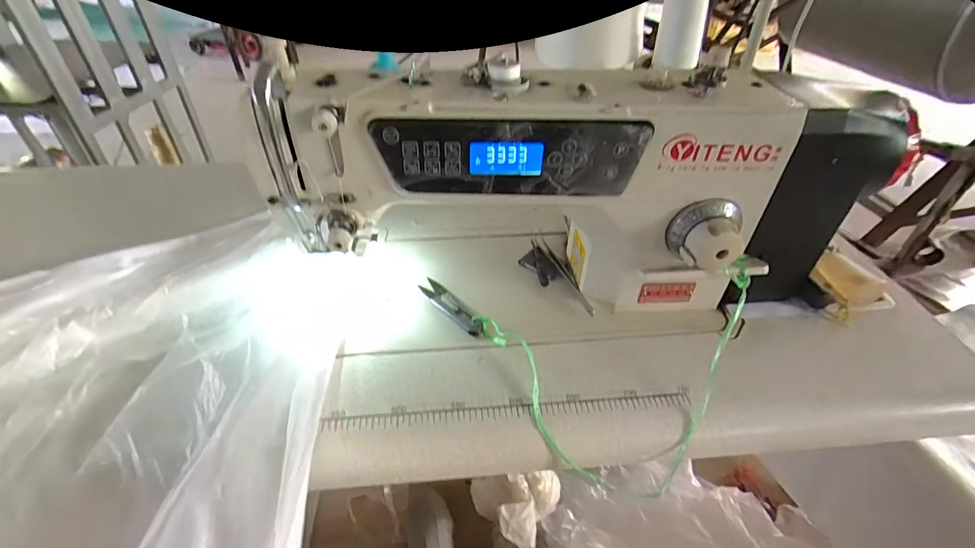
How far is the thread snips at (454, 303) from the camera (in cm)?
47.2
